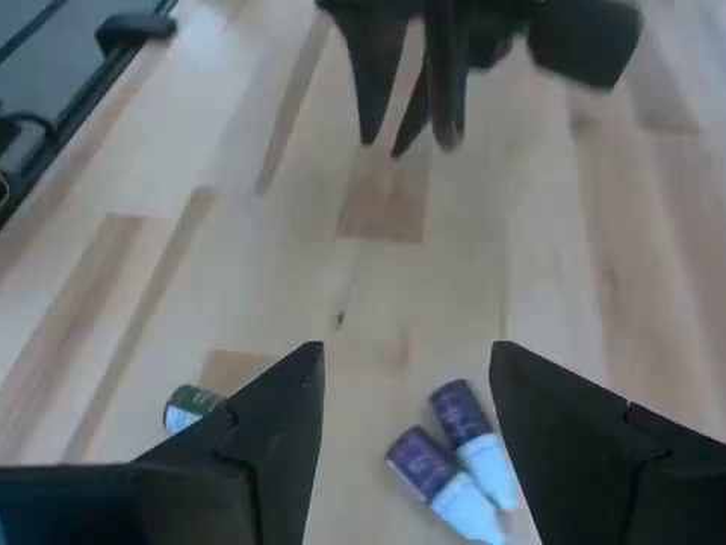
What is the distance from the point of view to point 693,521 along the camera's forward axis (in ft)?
0.164

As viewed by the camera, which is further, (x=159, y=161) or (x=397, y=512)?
(x=159, y=161)

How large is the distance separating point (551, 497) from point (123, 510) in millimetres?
68

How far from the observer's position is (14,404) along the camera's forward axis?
0.209 m

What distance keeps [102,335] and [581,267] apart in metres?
0.236

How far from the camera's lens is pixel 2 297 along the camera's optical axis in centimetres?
24.3

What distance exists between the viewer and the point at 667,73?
35.1 cm

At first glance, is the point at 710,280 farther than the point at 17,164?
No

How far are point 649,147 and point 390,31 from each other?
0.179 meters

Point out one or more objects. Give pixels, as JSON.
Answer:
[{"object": "dark bottle", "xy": [191, 409]}]

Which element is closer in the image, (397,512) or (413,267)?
(397,512)

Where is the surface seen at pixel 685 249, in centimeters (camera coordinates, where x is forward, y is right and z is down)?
(25.5, 16.8, -1.2)

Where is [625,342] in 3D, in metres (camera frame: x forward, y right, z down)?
(0.223, 0.119, 0.032)

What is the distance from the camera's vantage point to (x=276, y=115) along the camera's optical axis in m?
0.327

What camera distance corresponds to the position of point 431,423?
202 millimetres

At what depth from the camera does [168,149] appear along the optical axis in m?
0.308

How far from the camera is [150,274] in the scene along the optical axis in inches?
9.84

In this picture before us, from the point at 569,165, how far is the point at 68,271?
28.5 centimetres
